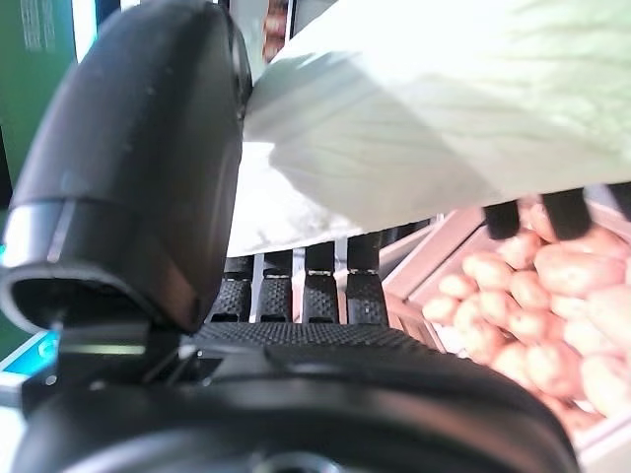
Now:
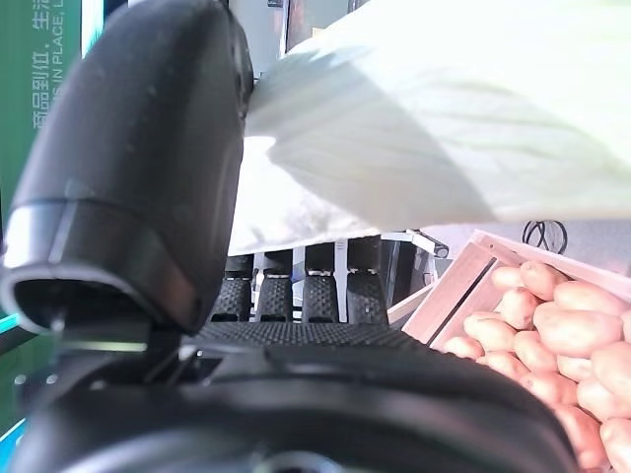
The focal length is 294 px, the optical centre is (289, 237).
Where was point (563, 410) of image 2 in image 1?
[548, 344]
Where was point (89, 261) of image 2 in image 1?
on the gripper
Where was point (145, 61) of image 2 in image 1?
on the gripper
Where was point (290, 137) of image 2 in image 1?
moved
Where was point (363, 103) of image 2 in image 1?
moved
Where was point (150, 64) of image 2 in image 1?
on the gripper
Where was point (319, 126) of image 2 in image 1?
moved
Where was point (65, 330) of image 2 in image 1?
on the gripper
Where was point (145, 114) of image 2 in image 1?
on the gripper
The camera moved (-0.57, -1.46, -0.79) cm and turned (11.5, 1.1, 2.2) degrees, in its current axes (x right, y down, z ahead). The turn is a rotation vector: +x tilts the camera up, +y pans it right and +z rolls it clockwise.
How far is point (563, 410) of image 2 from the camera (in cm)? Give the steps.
Match in image 1: (548, 344)
Lens distortion: small
With the camera's turn undone = (548, 344) rotated by (-11.5, -1.1, -2.2) degrees = (568, 403)
Disparity in y = 403 - 410 = -7 px, too small to triangulate
Depth by eye ≈ 36.1 cm
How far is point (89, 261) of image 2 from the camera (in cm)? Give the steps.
Match in image 1: it moves with the camera, so can't triangulate
Depth by eye ≈ 4.6 cm
